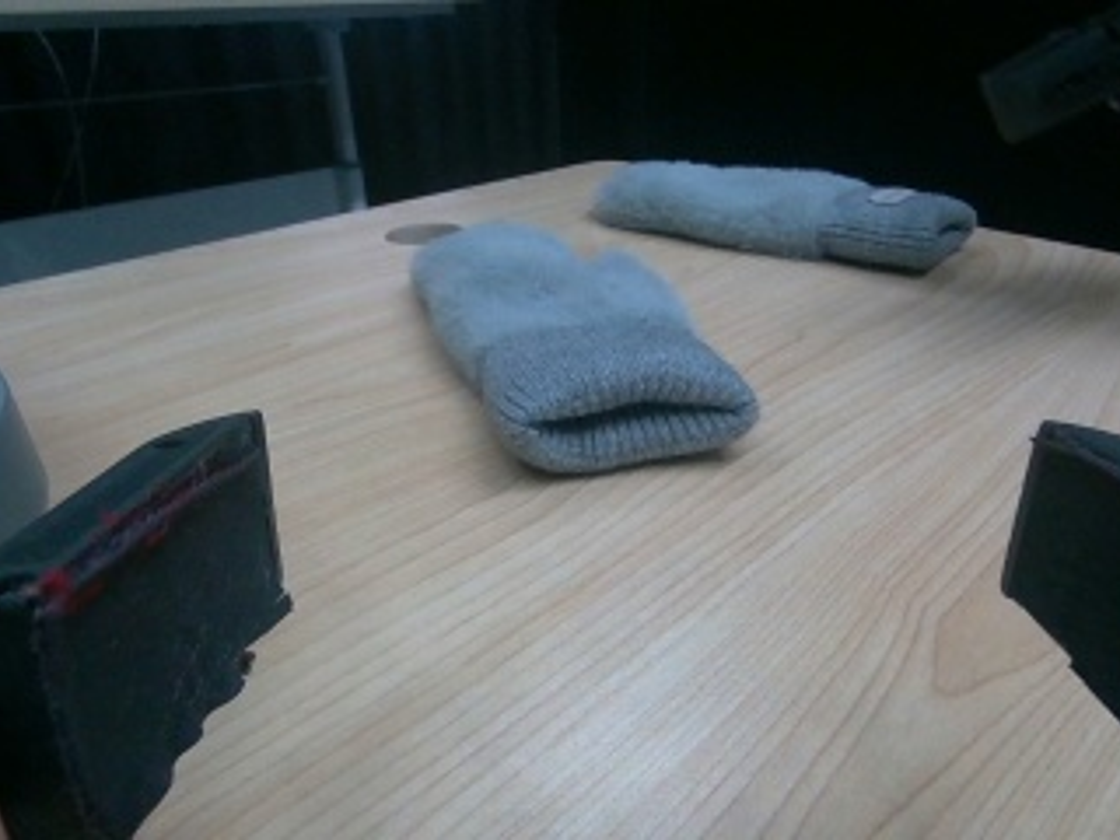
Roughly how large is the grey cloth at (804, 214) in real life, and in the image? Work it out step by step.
Real span ≈ 21.7 cm
Edge pixels: (598, 190), (970, 234)
Apparent span = √((970 − 598)² + (234 − 190)²) = 375 px
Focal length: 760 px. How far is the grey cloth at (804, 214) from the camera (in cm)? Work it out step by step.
Depth = focal length × real span ÷ apparent span = 760 × 21.7 ÷ 375 = 44.0 cm
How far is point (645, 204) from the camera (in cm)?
46.3
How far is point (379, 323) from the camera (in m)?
0.357
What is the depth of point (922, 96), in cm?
64.0
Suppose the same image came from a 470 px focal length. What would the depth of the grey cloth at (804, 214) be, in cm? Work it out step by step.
Depth = focal length × real span ÷ apparent span = 470 × 21.7 ÷ 375 = 27.2 cm
